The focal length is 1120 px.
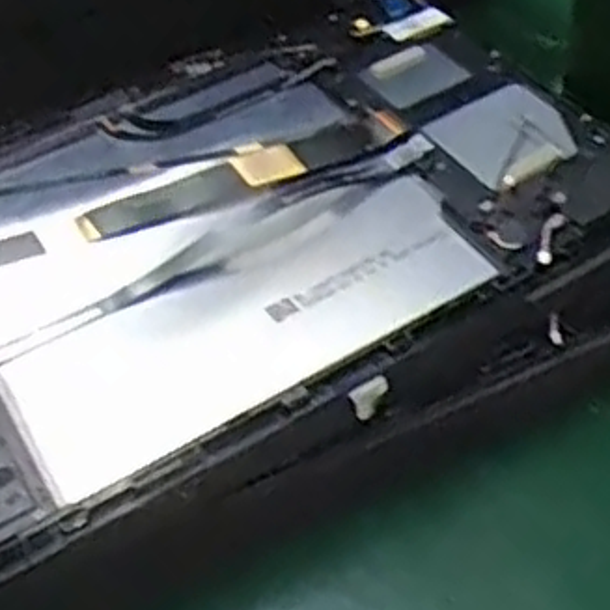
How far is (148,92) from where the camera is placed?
1.241 feet

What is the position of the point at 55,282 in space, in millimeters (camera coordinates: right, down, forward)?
(-71, -7, 327)

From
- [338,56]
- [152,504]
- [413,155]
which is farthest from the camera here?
[338,56]

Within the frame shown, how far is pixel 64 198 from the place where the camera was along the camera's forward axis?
0.354m

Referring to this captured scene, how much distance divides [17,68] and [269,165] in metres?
0.135

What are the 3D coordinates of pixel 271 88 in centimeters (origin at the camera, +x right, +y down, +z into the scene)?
(-1.1, -7.3, 37.5)

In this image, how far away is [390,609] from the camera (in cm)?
29.0

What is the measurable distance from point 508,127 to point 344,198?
5.8 centimetres

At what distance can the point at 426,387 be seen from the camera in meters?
0.299

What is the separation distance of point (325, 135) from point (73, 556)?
0.154 metres

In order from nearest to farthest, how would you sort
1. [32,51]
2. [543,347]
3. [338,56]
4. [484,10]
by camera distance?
[543,347] < [338,56] < [32,51] < [484,10]

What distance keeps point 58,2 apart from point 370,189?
151 millimetres

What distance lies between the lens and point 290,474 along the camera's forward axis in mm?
290

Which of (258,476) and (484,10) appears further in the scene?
(484,10)

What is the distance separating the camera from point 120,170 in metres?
0.356

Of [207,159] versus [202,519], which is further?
[207,159]

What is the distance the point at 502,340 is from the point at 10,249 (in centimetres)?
14.5

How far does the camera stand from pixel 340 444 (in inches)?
11.55

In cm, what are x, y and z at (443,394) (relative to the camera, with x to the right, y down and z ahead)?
(3.7, 2.4, 30.1)

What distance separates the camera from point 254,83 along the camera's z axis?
378 mm

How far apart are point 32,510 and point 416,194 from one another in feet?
0.461

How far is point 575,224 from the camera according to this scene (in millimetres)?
314

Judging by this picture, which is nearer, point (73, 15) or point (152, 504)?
point (152, 504)
